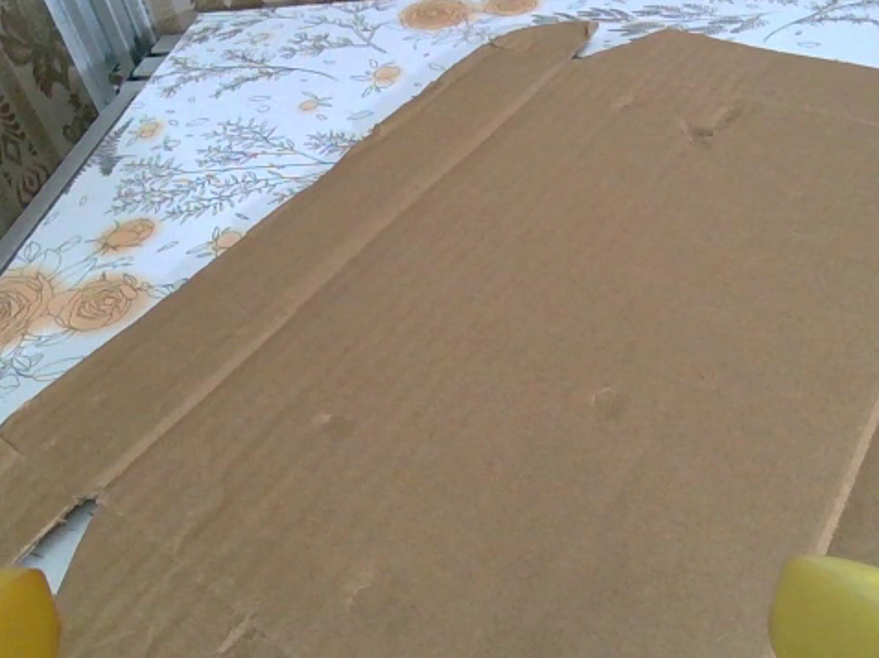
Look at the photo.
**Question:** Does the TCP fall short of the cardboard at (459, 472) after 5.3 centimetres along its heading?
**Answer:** Yes

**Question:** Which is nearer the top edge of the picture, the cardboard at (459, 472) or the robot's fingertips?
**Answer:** The cardboard at (459, 472)

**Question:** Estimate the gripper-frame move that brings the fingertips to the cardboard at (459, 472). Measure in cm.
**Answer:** 1.4 centimetres to the right, 4.4 centimetres down and 8.7 centimetres forward

